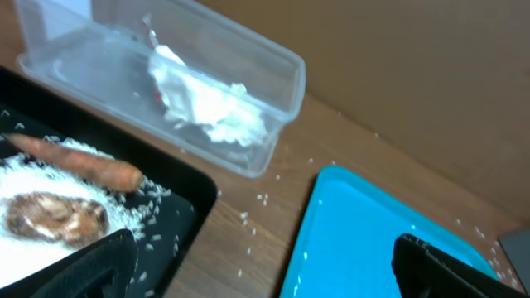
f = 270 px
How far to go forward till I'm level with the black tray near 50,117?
Around 0.184 meters forward.
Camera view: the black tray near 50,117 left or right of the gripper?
left
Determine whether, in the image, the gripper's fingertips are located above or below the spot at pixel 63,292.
In the image, the gripper's fingertips are above the spot at pixel 63,292.
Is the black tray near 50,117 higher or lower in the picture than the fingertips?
The black tray near 50,117 is higher in the picture.
